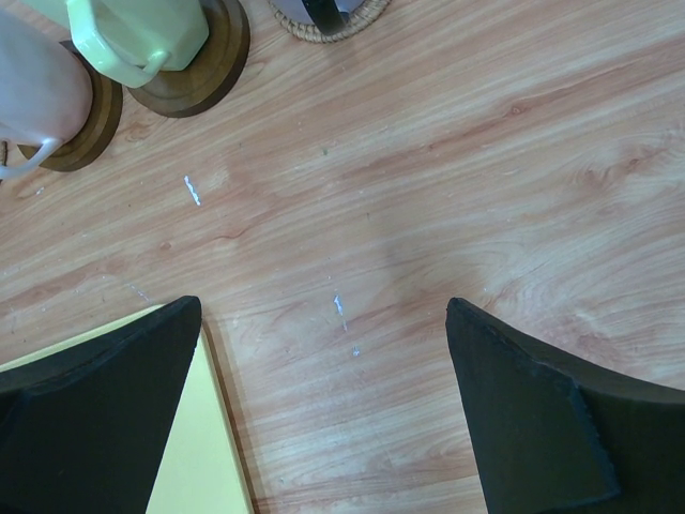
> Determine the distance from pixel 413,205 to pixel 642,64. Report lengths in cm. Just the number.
14.9
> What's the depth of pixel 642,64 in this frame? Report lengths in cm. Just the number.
23.3
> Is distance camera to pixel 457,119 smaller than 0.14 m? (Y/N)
N.
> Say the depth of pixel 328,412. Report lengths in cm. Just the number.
27.1
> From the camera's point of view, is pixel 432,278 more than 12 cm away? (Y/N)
Y.
